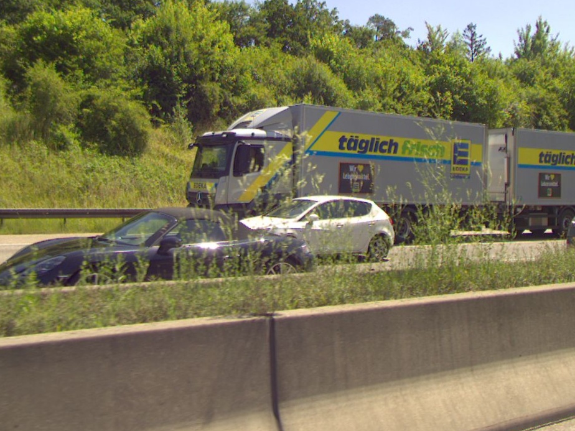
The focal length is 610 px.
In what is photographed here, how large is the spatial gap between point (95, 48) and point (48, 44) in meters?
2.30

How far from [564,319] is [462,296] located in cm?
113

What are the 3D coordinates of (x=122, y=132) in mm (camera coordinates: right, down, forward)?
(-7593, -3637, 27468)

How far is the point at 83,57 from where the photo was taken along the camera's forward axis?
30.3m

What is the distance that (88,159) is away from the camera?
25412 millimetres

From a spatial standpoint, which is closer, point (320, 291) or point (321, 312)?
point (321, 312)

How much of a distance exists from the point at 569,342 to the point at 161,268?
9.83 feet

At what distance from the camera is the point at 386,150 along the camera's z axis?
60.3 feet

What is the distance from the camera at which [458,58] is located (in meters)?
46.5

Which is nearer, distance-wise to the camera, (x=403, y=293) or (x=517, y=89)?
(x=403, y=293)

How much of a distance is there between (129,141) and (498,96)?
102 feet

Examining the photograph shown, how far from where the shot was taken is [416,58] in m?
50.4

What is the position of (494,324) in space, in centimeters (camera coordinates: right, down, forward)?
(136, 69, 420)

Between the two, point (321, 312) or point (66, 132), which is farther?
point (66, 132)

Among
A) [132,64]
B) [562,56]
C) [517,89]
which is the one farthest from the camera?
[562,56]

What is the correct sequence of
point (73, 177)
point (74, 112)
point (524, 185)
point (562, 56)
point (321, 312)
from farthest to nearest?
1. point (562, 56)
2. point (74, 112)
3. point (73, 177)
4. point (524, 185)
5. point (321, 312)

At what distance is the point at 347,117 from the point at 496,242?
1192 cm

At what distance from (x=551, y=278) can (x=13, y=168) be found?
22819 millimetres

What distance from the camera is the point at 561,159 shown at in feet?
76.0

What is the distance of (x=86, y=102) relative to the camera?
28.2 metres

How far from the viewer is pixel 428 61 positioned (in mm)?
46433

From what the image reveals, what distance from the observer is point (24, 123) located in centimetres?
2664

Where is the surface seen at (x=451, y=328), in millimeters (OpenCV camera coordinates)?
(1022, 680, 3968)
